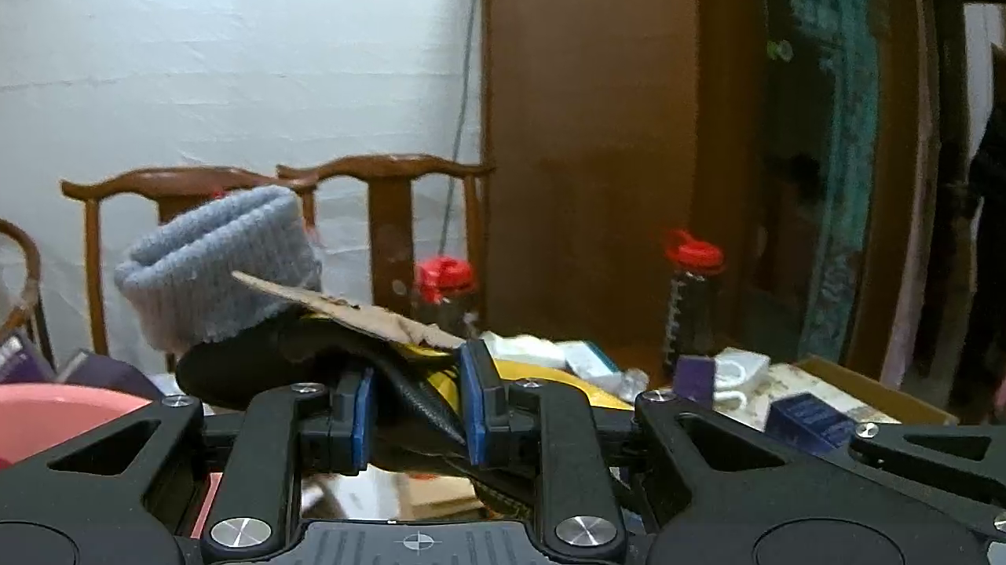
depth of the grey knitted cuff
(Unit: mm)

161 millimeters

depth of the tall brown wardrobe
(Unit: mm)

863 millimeters

How broad is the grey knitted cuff? (Unit: mm)

40 millimeters

Taking depth into account, what's the distance between the grey knitted cuff at column 222, row 267 and the tall brown wardrobe at column 666, row 67? (Unit: mm)

878 millimeters

